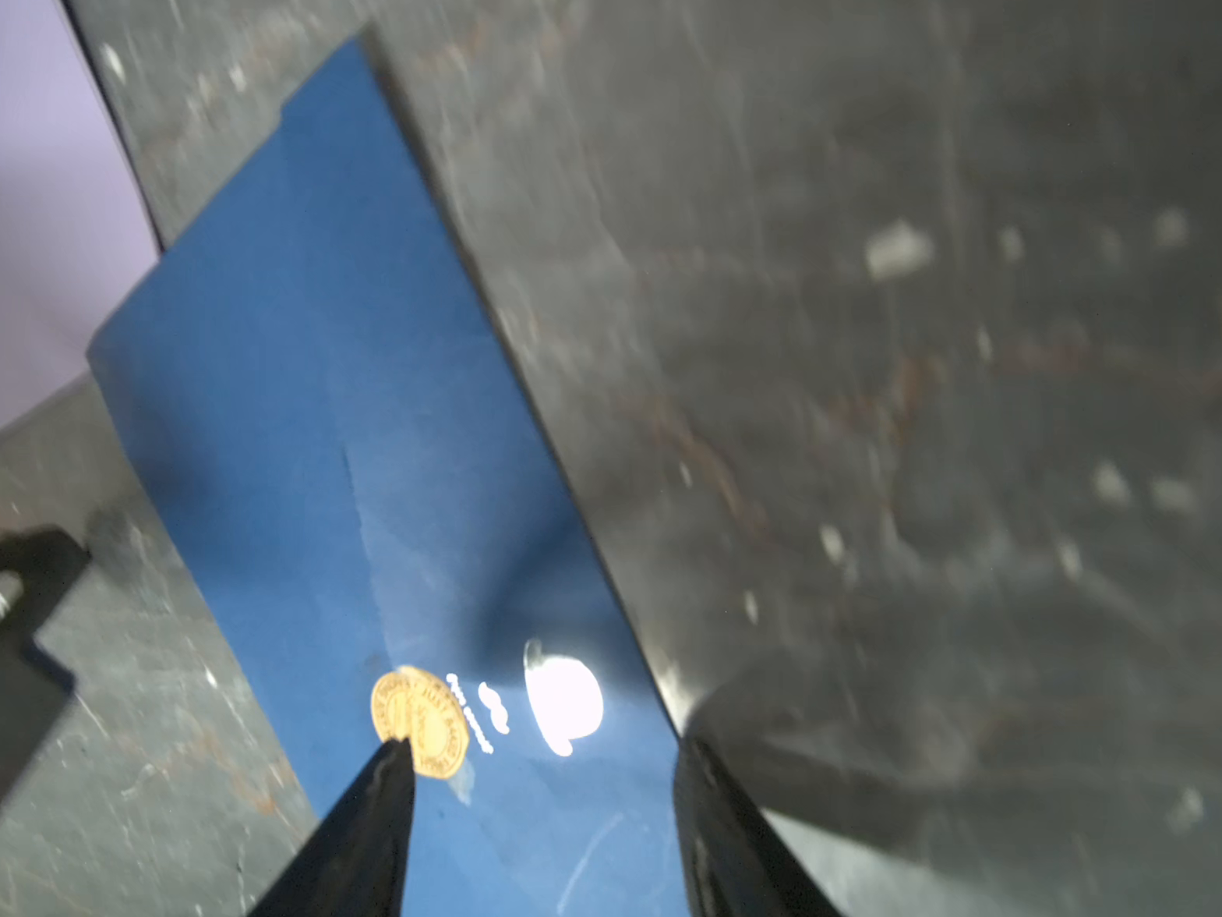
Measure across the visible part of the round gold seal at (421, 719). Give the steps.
True span ≈ 2.5 cm
Endpoints: (379, 680), (464, 759)
Apparent span = √((464 - 379)² + (759 - 680)²) = 116 px
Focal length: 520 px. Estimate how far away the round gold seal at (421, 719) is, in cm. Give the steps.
Depth = focal length · true span / apparent span = 520 · 2.5 / 116 = 11.2 cm
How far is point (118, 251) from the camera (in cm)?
11.9
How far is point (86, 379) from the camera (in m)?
0.136
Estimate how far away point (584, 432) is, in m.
0.087
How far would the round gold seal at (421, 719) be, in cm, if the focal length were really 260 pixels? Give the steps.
Depth = focal length · true span / apparent span = 260 · 2.5 / 116 = 5.6 cm
